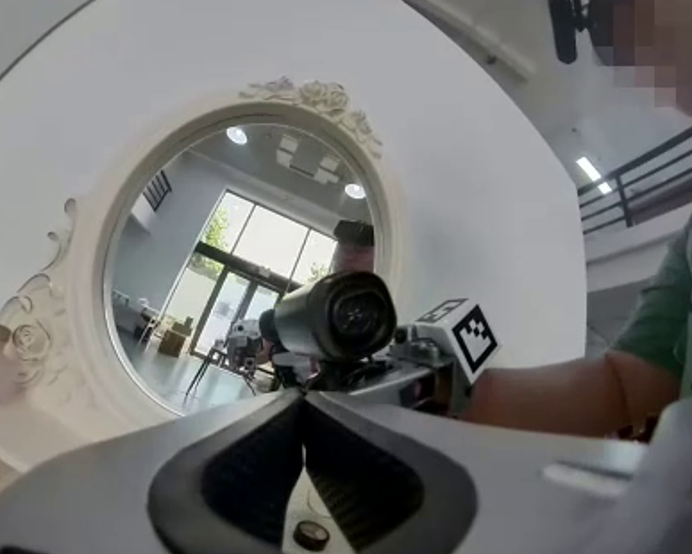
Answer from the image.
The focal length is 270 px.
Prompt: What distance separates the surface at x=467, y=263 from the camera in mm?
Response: It's roughly 582 mm from the lens.

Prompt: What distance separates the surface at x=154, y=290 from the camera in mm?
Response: It's roughly 356 mm from the lens.

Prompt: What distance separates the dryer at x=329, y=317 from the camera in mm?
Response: It's roughly 189 mm from the lens.

